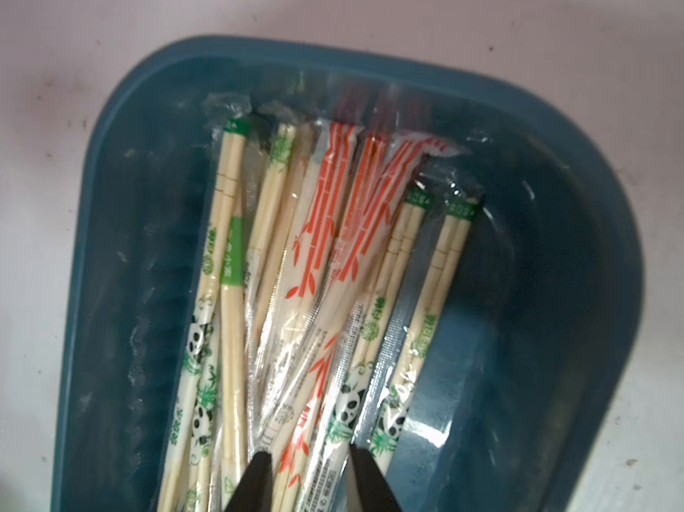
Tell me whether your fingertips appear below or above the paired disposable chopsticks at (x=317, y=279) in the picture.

below

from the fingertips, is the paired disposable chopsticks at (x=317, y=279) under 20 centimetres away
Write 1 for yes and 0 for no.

1

